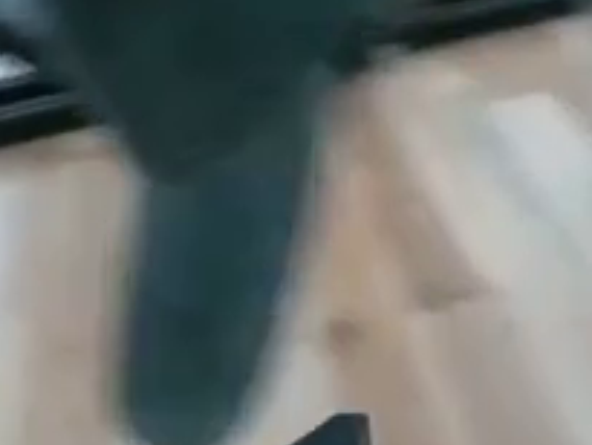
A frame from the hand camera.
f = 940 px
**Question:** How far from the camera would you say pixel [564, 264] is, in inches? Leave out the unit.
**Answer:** 17.0

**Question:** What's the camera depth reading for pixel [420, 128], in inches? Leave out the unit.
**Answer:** 22.7

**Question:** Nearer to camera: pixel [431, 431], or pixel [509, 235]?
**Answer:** pixel [431, 431]

